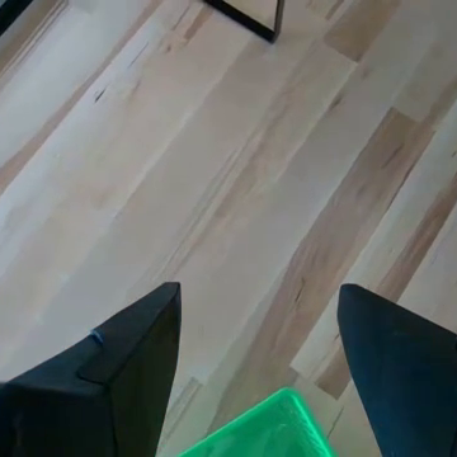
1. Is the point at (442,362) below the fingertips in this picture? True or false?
True.
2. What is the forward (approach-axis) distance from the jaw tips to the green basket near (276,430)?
Looks like 13.8 centimeters.
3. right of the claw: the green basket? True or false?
true
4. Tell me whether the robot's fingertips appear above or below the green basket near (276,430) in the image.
The robot's fingertips appear above the green basket near (276,430) in the image.
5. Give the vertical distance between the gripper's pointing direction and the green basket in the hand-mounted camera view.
Around 18.7 centimeters down, I think.
